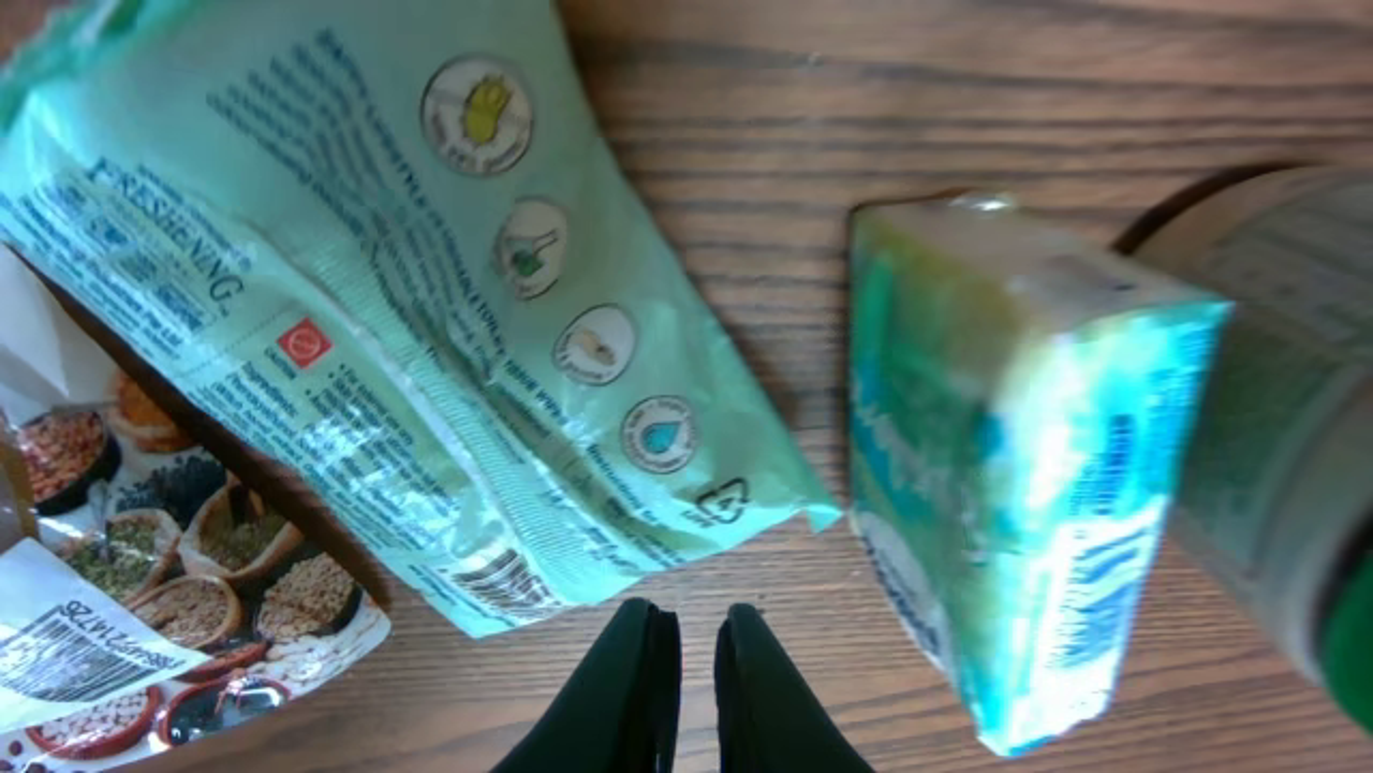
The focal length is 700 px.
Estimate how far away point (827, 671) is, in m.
0.182
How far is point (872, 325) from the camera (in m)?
0.115
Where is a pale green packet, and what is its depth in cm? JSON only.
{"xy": [312, 183], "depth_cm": 8.0}
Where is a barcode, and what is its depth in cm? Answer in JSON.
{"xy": [58, 668], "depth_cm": 10.9}
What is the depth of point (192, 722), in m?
0.136
